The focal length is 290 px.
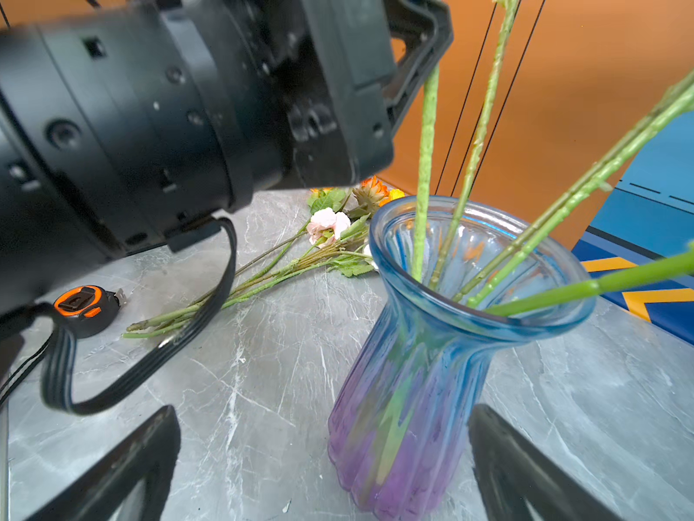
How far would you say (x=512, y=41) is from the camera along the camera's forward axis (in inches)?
20.08

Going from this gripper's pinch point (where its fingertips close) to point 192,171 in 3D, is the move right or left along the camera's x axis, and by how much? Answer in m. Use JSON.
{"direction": "left", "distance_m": 0.031}

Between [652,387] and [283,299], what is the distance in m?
0.464

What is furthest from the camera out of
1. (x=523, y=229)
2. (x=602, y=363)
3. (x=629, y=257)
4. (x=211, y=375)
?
(x=629, y=257)

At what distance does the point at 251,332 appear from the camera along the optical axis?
1.165 ft

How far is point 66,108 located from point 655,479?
18.92 inches

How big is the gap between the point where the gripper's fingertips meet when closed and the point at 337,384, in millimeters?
241

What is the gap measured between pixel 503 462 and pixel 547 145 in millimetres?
587

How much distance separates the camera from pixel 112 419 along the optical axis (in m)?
0.261

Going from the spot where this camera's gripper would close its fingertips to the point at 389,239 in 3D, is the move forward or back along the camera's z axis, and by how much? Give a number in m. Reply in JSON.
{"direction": "forward", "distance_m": 0.064}

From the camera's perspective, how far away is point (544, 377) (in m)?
0.374

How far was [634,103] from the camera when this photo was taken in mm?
441

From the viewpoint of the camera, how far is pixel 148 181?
66mm

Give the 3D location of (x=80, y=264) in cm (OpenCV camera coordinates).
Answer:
(-6.6, 0.1, 6.7)

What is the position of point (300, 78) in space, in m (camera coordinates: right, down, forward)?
(-0.012, -0.043, 0.072)

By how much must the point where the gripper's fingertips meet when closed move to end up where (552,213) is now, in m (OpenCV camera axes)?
(0.115, -0.071, 0.065)

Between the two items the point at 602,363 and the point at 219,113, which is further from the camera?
the point at 602,363

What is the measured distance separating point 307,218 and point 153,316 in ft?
1.039

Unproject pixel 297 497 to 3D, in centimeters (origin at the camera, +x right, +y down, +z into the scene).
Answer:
(-4.2, 18.3, 24.4)

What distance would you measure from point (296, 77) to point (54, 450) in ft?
1.153

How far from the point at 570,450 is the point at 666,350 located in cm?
25.6

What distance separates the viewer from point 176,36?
0.067 m

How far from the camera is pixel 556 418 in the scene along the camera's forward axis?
0.337m

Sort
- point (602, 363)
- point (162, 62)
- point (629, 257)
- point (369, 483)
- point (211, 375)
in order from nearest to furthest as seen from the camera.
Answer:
point (162, 62) < point (369, 483) < point (211, 375) < point (602, 363) < point (629, 257)

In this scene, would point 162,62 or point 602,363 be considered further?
point 602,363

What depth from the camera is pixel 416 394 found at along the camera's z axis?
17.2 cm

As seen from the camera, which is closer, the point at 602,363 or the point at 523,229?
the point at 523,229
